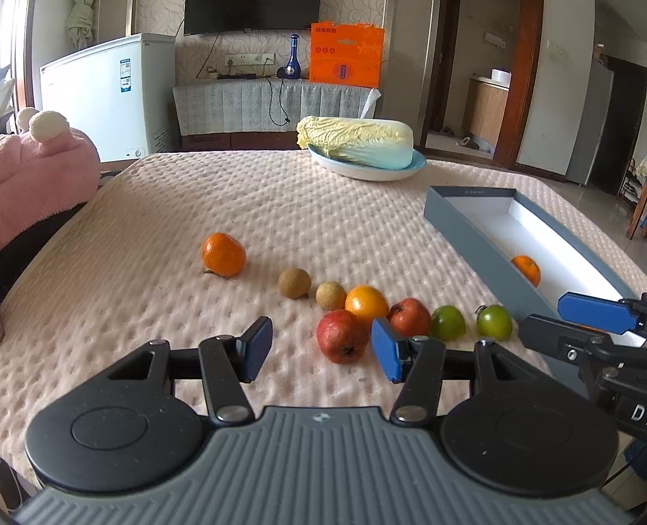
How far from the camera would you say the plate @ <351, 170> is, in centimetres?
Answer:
about 42.8 cm
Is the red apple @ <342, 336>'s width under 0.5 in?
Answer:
no
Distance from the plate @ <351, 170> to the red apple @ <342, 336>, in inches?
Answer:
about 11.8 in
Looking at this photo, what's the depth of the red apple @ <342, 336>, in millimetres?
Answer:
about 183 mm
